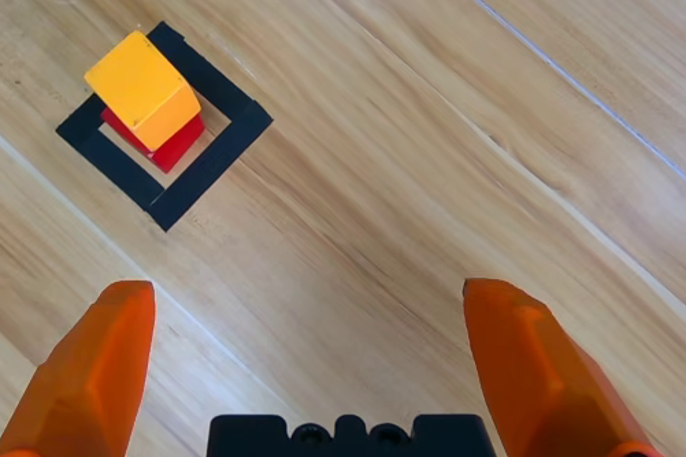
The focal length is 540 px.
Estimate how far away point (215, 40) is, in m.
0.357
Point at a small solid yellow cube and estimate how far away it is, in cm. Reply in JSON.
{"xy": [134, 80], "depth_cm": 27.2}
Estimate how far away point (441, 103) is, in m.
0.353
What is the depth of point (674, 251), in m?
0.345
